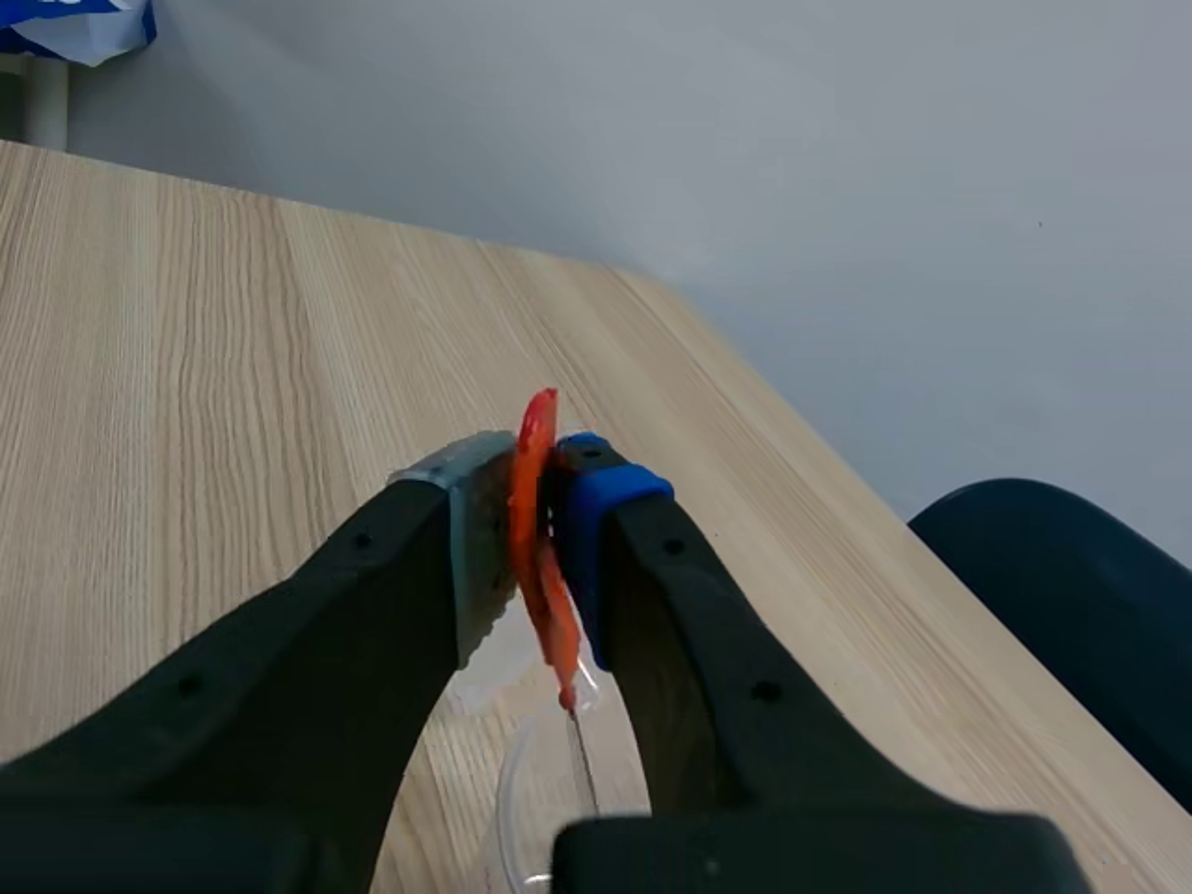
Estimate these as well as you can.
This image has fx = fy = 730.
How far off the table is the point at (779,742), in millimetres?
196 millimetres
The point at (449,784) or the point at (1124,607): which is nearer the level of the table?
the point at (449,784)
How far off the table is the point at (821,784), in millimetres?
197 millimetres
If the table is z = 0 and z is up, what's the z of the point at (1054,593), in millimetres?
23 millimetres
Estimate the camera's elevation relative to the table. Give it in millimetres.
239 millimetres
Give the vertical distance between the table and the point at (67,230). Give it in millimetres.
0 millimetres
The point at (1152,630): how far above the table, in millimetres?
41 millimetres
